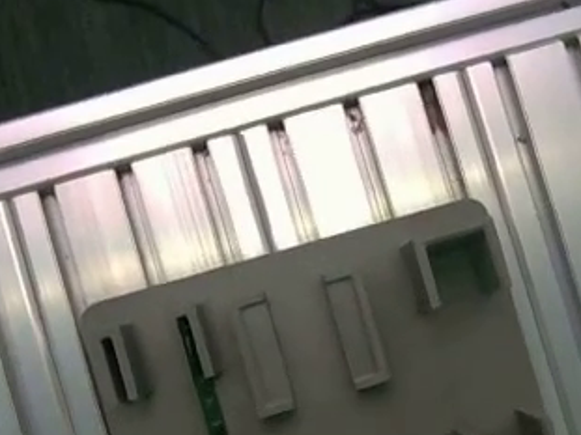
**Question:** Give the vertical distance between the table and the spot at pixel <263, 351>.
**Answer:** about 1.6 cm

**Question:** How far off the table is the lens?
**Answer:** about 37.1 cm

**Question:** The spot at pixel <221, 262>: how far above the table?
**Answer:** about 0.0 cm

